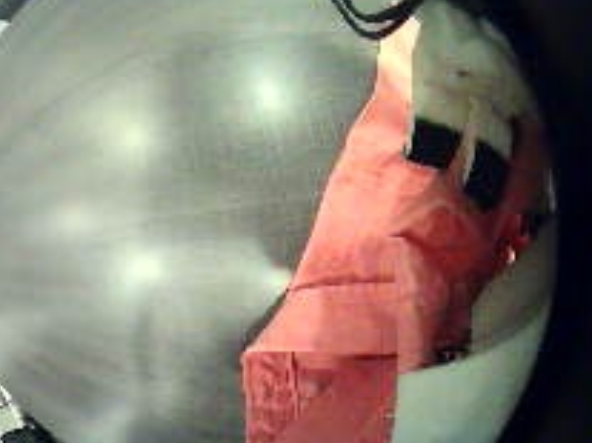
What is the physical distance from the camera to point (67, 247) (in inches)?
5.17

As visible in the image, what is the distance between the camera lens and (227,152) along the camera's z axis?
0.153m

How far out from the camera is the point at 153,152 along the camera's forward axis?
14.5 centimetres

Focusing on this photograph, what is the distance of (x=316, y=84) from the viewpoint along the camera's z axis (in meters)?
0.161

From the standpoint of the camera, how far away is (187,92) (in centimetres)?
14.9

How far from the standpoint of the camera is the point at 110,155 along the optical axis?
0.139 metres

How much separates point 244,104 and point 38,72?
353mm

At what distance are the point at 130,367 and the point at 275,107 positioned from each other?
276 mm

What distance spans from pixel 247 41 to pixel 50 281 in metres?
0.340

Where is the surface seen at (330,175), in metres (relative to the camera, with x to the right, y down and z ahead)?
(0.025, -0.031, 0.162)

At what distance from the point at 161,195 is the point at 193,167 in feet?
0.117

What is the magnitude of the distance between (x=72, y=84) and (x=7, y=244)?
27.3 cm

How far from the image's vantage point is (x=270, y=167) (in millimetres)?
157

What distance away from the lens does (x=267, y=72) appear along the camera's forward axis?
0.157 m

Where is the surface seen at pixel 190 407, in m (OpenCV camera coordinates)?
(-0.077, 0.185, 0.150)

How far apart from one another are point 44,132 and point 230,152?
0.254 metres

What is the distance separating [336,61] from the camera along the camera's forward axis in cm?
16.3

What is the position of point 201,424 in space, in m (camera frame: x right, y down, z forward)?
(-0.064, 0.208, 0.152)
